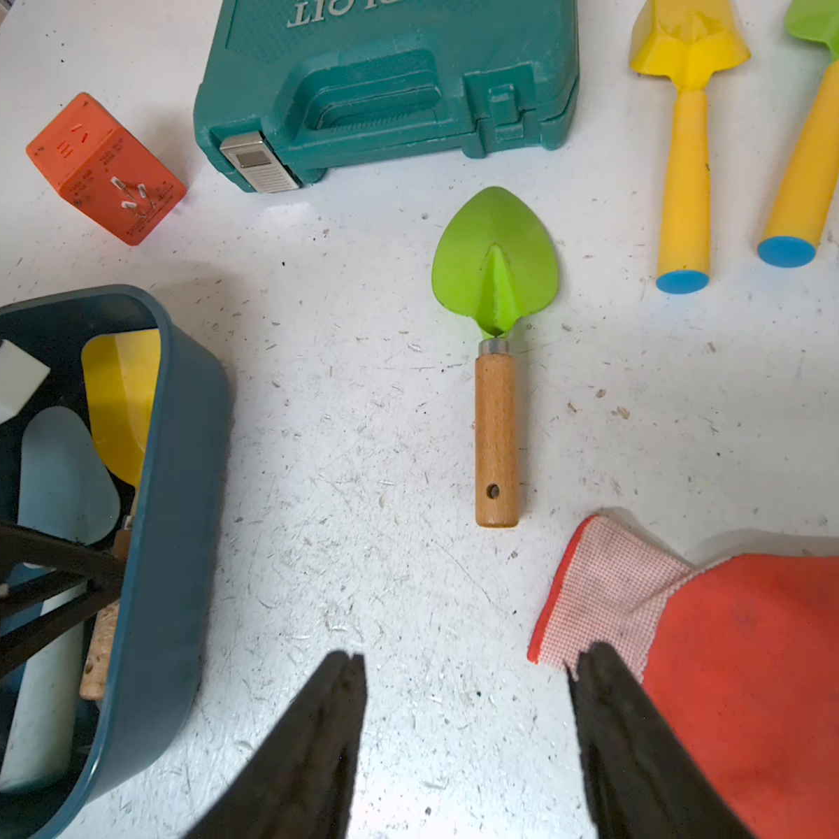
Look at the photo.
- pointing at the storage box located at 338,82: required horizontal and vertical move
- left 0.079 m, then up 0.128 m
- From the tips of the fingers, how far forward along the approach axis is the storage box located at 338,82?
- roughly 0.288 m
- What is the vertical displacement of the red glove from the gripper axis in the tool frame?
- down 0.093 m
